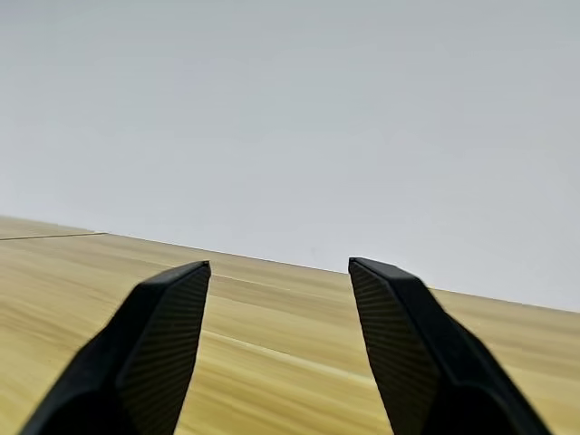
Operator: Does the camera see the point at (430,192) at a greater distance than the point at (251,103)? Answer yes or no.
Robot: No
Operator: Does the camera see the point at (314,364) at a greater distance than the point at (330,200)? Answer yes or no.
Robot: No
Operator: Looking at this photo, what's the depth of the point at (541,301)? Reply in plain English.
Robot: Approximately 476 mm.
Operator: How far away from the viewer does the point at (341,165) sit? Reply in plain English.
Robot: Approximately 548 mm.
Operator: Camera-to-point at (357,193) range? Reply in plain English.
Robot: Approximately 548 mm.
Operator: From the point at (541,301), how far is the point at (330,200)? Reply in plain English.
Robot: About 411 mm apart.
